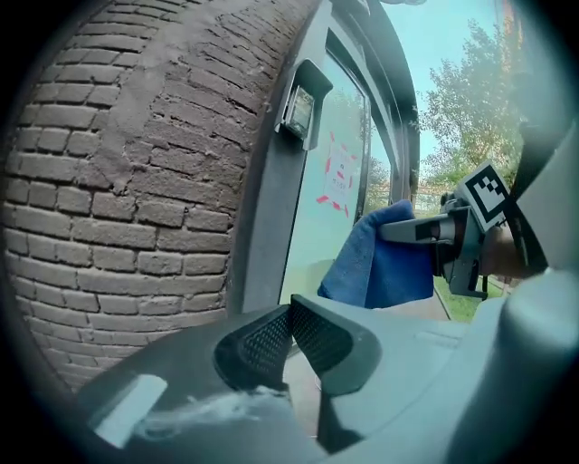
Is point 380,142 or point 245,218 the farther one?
point 380,142

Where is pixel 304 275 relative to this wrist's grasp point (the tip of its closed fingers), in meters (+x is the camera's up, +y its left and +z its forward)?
(-0.218, -0.068, 0.658)

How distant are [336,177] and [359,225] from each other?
732 millimetres

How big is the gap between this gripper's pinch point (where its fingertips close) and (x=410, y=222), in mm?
162

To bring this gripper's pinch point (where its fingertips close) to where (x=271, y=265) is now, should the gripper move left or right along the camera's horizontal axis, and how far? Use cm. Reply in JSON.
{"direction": "left", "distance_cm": 6.1}

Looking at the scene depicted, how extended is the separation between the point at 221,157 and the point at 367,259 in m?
0.416

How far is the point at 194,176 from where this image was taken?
294 millimetres

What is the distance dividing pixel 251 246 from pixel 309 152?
575 millimetres

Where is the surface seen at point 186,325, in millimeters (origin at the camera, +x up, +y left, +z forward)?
(-302, 326, 312)

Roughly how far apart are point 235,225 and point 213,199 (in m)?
0.096

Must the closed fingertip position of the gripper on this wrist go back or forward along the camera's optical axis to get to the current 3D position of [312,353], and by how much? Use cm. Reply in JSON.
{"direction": "back", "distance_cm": 3.3}

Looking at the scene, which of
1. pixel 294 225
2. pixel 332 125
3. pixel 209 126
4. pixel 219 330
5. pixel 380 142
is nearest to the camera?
pixel 219 330

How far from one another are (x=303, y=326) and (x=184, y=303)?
0.412 meters

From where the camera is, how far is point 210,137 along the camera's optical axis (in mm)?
295

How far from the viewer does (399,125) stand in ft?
7.550

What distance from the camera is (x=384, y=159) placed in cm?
172.2

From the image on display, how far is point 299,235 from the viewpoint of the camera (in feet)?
2.254

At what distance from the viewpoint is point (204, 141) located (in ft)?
0.949

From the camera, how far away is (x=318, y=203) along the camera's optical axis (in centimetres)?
74.5

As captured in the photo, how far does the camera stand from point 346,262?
0.173m

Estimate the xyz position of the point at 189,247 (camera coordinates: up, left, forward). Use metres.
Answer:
(-0.050, 0.270, 0.313)

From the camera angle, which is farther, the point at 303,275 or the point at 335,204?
the point at 335,204

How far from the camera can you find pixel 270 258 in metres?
0.361

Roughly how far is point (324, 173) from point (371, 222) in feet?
2.118

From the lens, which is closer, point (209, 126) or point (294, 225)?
point (209, 126)

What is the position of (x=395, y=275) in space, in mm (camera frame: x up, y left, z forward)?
(-67, -149, 162)

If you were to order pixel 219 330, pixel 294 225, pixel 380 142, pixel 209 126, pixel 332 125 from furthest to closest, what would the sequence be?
pixel 380 142 → pixel 332 125 → pixel 294 225 → pixel 209 126 → pixel 219 330
